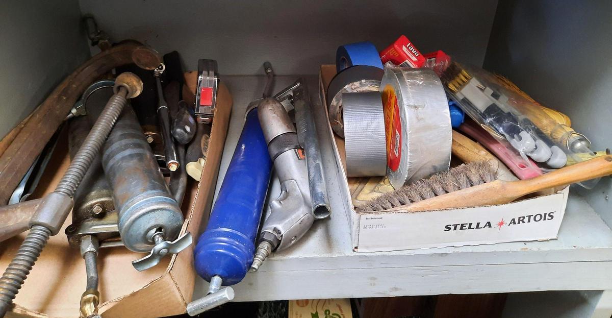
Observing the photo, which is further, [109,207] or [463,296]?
[463,296]

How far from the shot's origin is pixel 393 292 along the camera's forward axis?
20.1 inches

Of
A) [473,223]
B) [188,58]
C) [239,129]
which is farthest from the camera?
[188,58]

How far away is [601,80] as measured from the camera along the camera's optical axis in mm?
530

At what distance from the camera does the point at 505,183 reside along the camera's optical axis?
462mm

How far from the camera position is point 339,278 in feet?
1.62

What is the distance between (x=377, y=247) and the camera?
473 millimetres

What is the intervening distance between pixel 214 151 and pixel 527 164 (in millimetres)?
436

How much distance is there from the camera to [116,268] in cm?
48

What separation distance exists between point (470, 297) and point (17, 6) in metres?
0.91

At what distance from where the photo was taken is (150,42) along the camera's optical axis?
0.86m

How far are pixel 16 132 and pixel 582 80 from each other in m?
0.79

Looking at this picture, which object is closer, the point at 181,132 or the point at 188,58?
the point at 181,132

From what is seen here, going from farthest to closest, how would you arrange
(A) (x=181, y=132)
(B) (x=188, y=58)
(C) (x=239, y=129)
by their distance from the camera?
(B) (x=188, y=58) > (C) (x=239, y=129) > (A) (x=181, y=132)

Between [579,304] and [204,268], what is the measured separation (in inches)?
21.1

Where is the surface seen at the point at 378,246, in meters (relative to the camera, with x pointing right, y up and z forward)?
(0.08, -0.10, 0.47)

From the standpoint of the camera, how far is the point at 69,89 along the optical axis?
2.12ft

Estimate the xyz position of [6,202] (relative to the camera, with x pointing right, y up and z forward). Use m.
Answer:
(-0.37, -0.05, 0.50)

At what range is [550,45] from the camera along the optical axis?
641mm

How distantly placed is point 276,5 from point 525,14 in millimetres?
466

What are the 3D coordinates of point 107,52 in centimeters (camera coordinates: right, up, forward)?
(-35, 19, 70)

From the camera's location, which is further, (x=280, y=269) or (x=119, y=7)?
(x=119, y=7)

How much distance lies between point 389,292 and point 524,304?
386 millimetres
